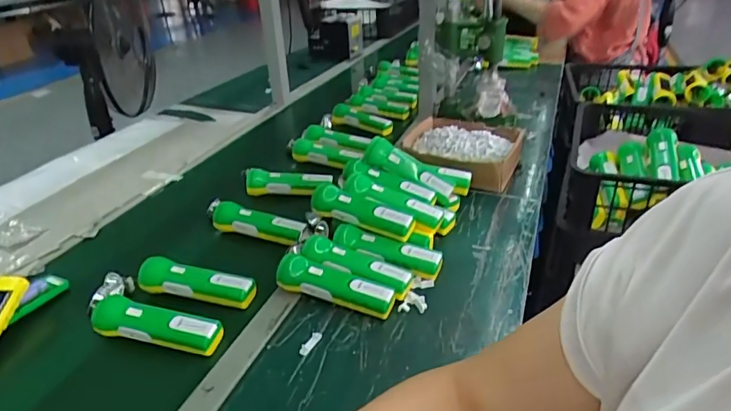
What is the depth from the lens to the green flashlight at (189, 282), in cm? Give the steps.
Edges: (138, 271), (256, 292)
Actual span across the line of sight ~ 16.9 cm
Apparent span = sqrt((256 - 138)**2 + (292 - 271)**2) = 120 px
Focal length ~ 480 px
Depth = focal length * actual span / apparent span = 480 * 16.9 / 120 = 67.6 cm
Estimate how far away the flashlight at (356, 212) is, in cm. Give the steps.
Edges: (311, 194), (411, 234)
Actual span across the line of sight ~ 16.7 cm
Apparent span = sqrt((411 - 311)**2 + (234 - 194)**2) = 108 px
Depth = focal length * actual span / apparent span = 480 * 16.7 / 108 = 74.2 cm
